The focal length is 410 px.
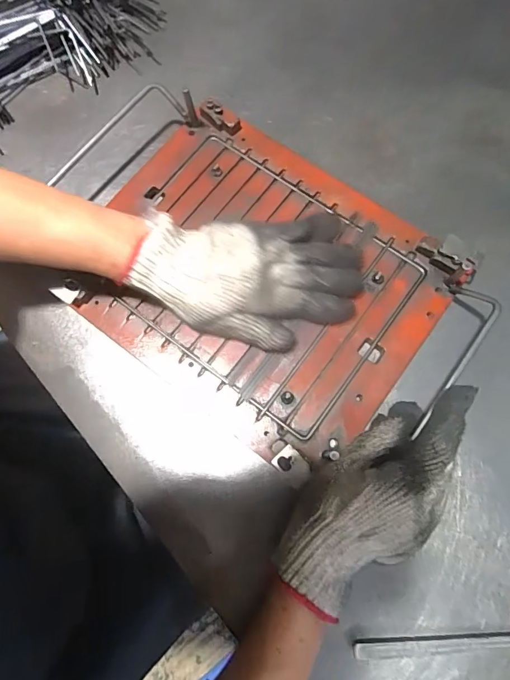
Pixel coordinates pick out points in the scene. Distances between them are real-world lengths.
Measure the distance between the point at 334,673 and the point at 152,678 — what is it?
819mm

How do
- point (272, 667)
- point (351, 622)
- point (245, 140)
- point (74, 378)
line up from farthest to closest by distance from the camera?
point (245, 140)
point (74, 378)
point (351, 622)
point (272, 667)

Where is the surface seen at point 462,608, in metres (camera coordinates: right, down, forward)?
(0.153, 0.197, 0.303)

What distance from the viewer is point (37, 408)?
438 mm

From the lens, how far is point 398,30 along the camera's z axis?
45.4 centimetres

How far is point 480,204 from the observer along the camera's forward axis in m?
0.402

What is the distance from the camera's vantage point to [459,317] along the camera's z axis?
1.175 ft

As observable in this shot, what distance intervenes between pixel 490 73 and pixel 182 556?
56.4 cm

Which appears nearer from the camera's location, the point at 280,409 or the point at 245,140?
the point at 280,409

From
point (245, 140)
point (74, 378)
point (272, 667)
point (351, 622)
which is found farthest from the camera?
point (245, 140)

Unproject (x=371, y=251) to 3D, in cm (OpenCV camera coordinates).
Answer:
(10.5, -8.0, 36.9)

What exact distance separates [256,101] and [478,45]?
260mm

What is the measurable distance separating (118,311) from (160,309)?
0.122ft

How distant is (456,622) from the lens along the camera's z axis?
11.81 inches

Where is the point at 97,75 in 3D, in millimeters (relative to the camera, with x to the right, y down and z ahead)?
(-171, -287, 445)

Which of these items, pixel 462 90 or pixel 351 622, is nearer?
pixel 351 622

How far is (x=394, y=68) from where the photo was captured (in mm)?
442

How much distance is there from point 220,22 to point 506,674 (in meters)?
0.655

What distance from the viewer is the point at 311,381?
1.123ft

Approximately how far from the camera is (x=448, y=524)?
320 millimetres

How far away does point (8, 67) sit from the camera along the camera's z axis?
17.00 inches

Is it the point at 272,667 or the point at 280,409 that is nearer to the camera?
the point at 272,667

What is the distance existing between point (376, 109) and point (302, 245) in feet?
0.648
